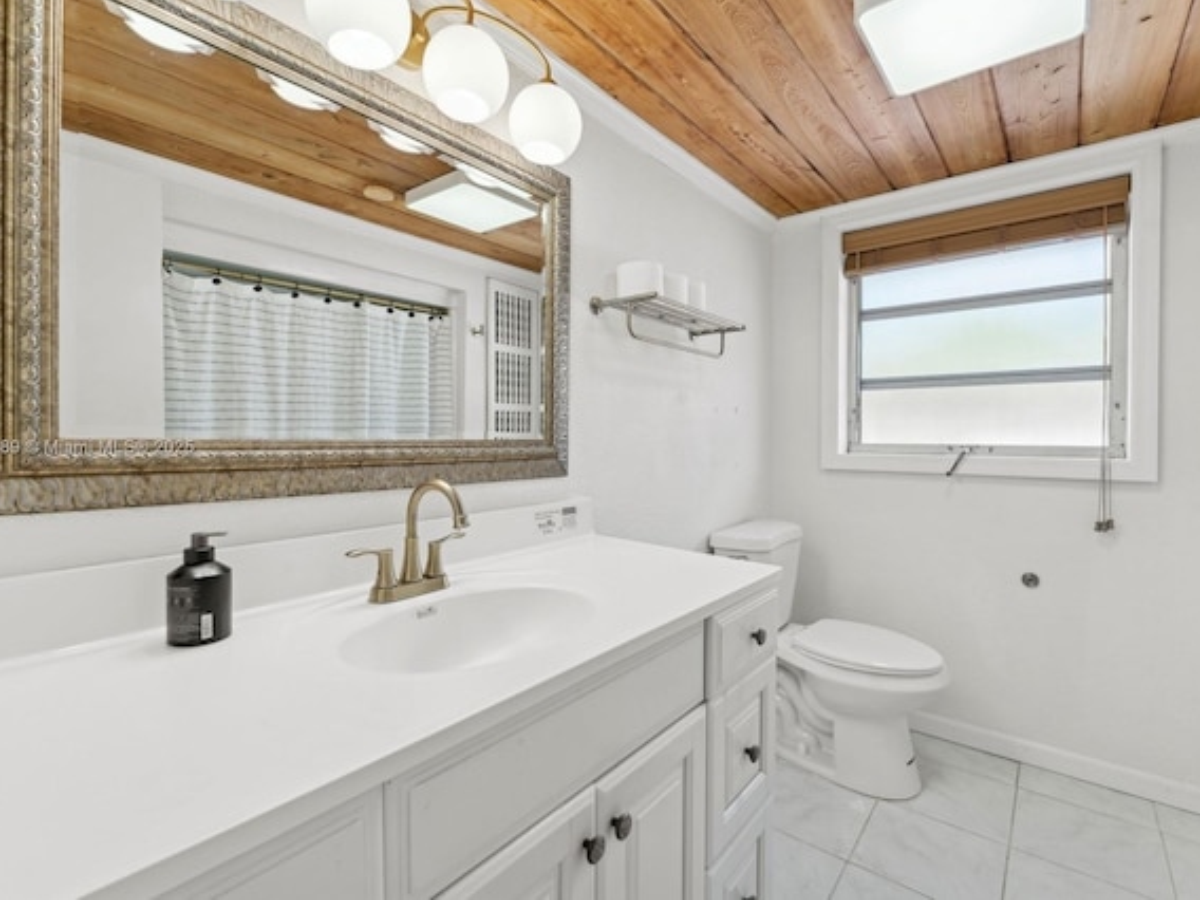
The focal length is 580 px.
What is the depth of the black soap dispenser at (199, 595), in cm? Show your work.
Opposite edges: (198, 532), (198, 646)
True span ≈ 15.8 cm
Span in pixels = 646 - 532 = 114 px
Depth = focal length × true span / span in pixels = 580 × 15.8 / 114 = 80.4 cm
